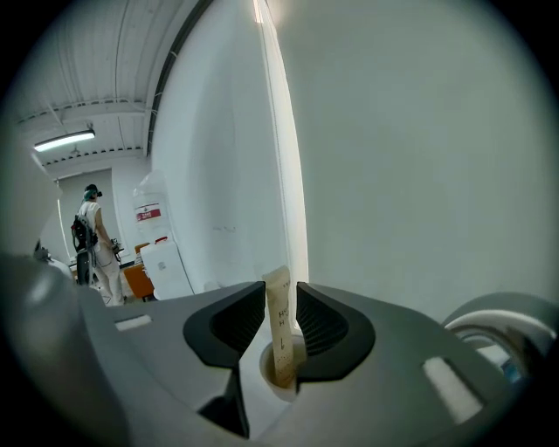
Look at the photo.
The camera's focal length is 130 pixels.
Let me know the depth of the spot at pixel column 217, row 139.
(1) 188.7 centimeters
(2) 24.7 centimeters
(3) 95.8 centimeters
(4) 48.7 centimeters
2
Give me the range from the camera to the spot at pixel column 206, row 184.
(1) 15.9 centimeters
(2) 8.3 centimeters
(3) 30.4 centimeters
3
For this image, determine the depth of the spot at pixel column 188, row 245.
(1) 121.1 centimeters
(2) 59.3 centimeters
2
